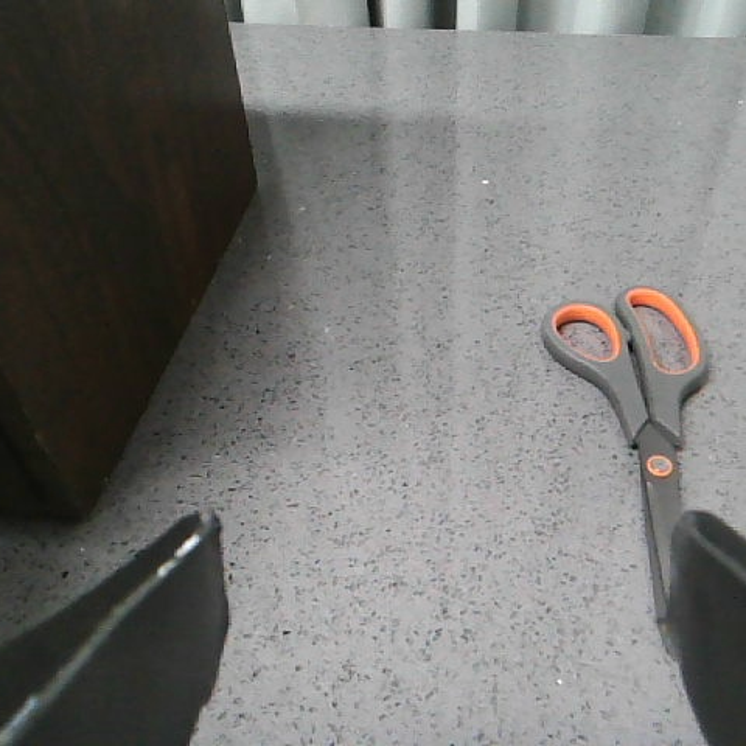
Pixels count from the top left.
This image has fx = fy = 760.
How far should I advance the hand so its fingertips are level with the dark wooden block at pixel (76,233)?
About 7.1 inches.
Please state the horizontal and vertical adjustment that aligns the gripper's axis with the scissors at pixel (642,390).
3.6 inches right, 2.8 inches down.
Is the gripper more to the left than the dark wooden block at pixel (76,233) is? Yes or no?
No.
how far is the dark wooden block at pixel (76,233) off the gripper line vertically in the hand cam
0.6 inches up.
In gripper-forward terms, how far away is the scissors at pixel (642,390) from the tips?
About 9.1 inches.
